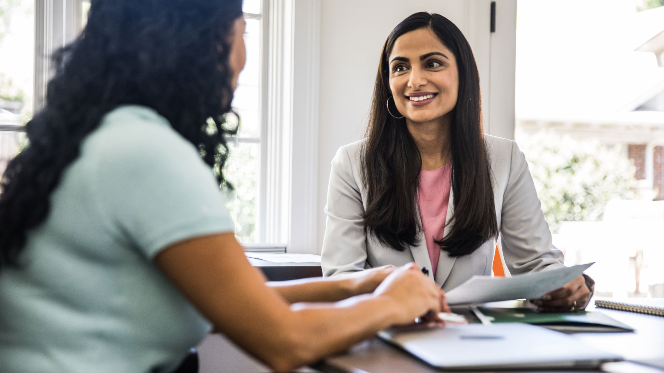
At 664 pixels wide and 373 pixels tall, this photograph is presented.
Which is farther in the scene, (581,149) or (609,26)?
(581,149)

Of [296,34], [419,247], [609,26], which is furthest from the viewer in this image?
[609,26]

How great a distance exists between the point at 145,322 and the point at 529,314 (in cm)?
69

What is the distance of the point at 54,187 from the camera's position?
2.05ft

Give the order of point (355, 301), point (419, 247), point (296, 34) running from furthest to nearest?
1. point (296, 34)
2. point (419, 247)
3. point (355, 301)

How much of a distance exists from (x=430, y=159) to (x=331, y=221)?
36cm

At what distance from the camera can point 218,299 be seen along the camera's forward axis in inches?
23.2

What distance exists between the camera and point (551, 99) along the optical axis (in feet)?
11.1

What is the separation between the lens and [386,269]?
0.98 metres

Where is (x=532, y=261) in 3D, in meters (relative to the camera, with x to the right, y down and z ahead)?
(0.52, 0.20, 1.45)

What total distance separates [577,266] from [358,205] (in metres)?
0.65

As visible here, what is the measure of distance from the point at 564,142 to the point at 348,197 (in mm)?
2776

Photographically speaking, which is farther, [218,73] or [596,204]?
[596,204]

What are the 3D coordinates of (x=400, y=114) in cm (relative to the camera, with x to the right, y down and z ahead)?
(21, -22, 167)

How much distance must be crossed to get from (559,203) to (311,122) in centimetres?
209

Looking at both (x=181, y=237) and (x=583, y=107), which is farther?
(x=583, y=107)

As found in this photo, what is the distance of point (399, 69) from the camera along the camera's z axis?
1653 mm

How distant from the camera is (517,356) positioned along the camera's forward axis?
667 millimetres

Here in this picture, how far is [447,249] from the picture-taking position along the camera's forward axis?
1.44 meters

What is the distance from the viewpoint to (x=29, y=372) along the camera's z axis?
0.60 metres

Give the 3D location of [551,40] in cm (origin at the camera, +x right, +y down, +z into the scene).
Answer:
(121, -81, 307)

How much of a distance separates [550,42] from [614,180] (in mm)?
1101

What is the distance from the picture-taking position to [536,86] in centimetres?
316
